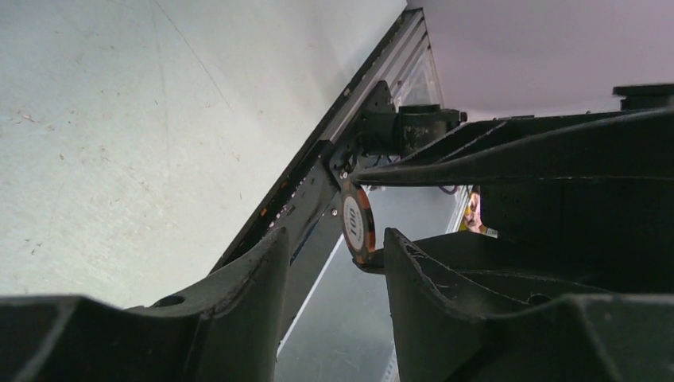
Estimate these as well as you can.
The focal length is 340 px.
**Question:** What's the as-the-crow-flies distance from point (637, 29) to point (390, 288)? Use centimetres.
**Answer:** Roughly 66.5 centimetres

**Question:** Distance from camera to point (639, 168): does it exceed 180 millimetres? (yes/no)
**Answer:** No

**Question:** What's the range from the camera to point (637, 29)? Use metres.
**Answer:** Roughly 0.528 metres

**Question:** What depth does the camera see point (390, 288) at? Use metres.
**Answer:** Roughly 0.127 metres

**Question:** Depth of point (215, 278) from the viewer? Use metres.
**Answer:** Roughly 0.090 metres

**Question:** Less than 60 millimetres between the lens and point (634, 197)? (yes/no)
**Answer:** No

